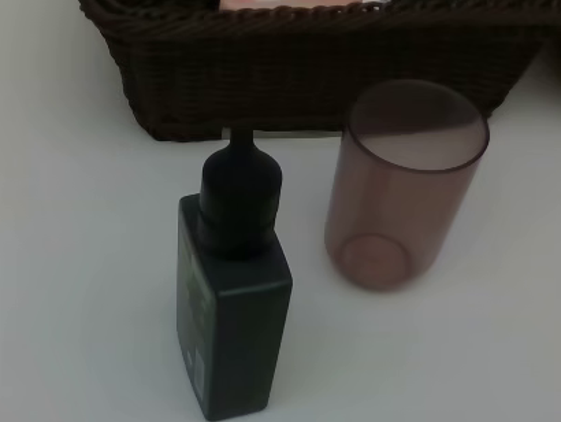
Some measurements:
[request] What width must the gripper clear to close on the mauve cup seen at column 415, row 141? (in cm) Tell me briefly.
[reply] The mauve cup seen at column 415, row 141 is roughly 6.5 centimetres across.
